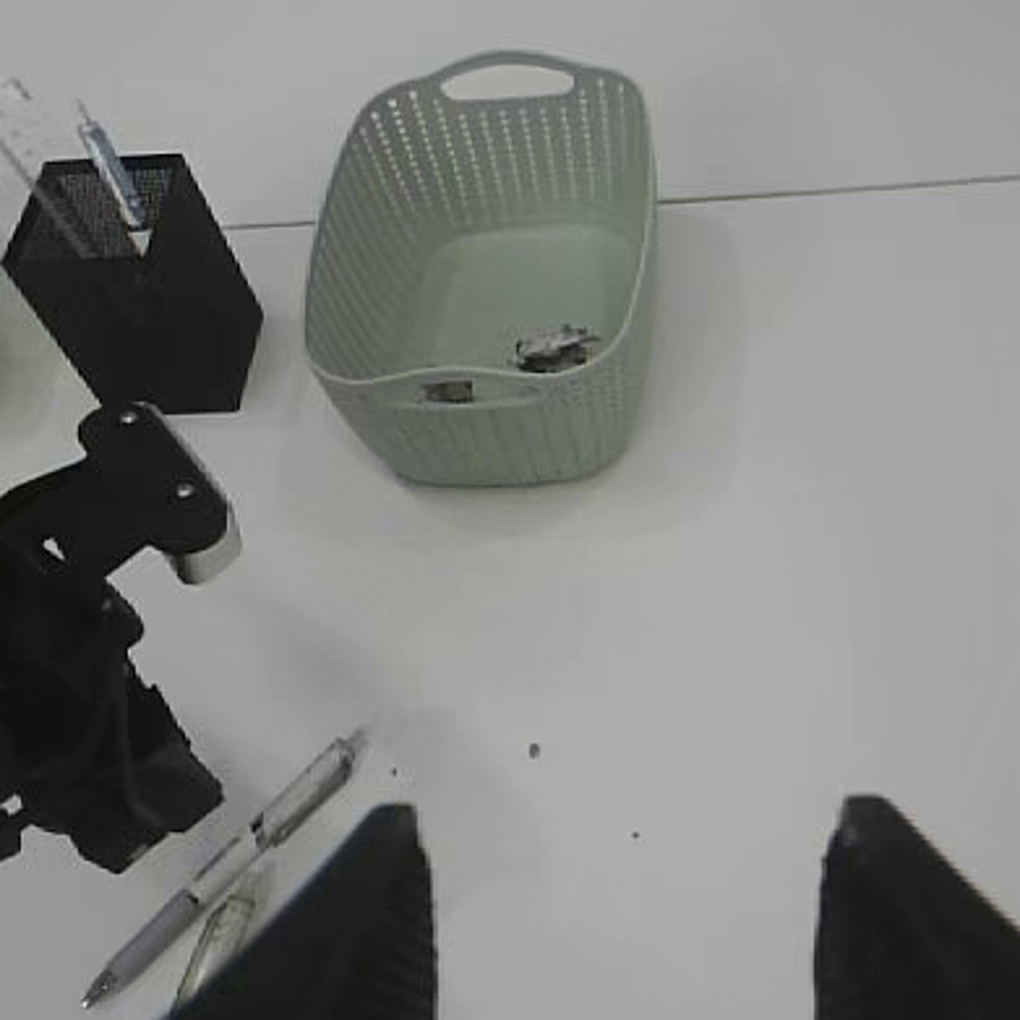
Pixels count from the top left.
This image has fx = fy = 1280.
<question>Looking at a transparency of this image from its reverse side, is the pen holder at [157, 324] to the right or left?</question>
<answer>Right</answer>
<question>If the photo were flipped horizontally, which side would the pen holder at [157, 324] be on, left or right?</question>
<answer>Right</answer>
